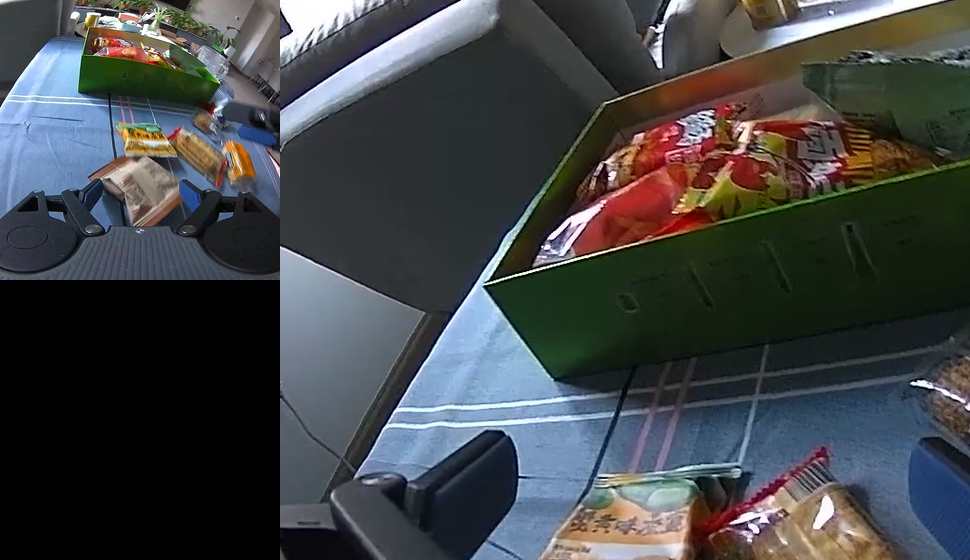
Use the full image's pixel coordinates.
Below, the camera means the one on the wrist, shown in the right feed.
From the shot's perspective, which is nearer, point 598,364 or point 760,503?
point 760,503

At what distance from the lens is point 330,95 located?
685 millimetres

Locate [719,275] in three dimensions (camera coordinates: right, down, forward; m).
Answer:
(0.040, -0.002, 0.291)

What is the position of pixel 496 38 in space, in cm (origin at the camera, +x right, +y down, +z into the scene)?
(-12.0, -21.6, 59.4)

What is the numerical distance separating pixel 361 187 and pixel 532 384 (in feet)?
1.712

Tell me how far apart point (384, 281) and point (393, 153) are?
0.334 meters

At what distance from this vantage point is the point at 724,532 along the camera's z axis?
22.2cm

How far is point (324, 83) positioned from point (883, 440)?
0.709m

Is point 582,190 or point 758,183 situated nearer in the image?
point 758,183

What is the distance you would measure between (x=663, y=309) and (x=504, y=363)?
132mm

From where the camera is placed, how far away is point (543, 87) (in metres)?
0.658

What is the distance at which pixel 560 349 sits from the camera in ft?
1.154

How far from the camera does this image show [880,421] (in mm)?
244

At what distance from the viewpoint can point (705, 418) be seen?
292 millimetres

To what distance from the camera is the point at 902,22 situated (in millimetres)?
378

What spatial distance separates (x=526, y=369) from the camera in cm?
38.8

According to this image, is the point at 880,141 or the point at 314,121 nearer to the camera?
the point at 880,141

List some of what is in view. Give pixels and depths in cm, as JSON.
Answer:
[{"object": "grey armchair", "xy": [427, 97], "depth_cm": 65.7}, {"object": "yellow packet", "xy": [627, 535], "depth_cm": 24.0}, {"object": "cracker packet", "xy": [819, 554], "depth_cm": 18.9}, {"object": "green box", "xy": [799, 292], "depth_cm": 28.5}]
